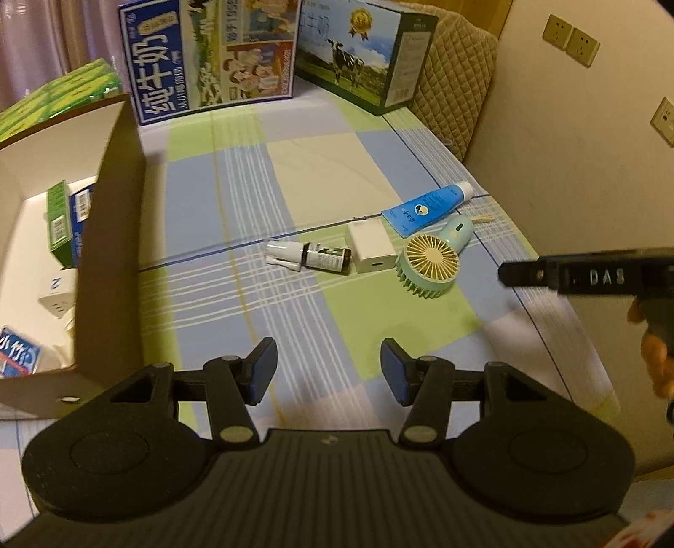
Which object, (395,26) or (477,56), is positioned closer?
(395,26)

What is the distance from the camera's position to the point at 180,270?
11.76 inches

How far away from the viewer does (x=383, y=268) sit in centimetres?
32.7

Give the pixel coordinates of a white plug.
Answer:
[59, 295]

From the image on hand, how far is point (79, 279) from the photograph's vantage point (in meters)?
0.151

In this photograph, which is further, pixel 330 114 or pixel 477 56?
pixel 477 56

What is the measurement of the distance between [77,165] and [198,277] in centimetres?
27.6

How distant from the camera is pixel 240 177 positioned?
381 millimetres

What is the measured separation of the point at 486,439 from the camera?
0.176 ft

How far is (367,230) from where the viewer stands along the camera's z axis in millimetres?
328

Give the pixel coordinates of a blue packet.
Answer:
(17,354)

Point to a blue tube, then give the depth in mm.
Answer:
[425,206], 388 mm

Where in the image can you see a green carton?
(59, 222)

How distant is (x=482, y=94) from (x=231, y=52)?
71.9cm

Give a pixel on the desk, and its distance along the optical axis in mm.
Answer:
(295, 177), 393 mm

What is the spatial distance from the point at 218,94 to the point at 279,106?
0.357ft

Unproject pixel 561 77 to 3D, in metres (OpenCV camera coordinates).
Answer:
(0.622, -0.511, 0.548)

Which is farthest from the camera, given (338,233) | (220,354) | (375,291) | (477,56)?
(477,56)

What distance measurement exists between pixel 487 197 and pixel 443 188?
0.308 feet

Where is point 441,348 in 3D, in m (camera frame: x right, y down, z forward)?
(0.109, 0.078, 0.287)

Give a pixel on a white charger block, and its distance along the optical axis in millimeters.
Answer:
(373, 248), 315 millimeters

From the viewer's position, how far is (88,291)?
0.531 ft

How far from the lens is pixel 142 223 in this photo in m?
0.323
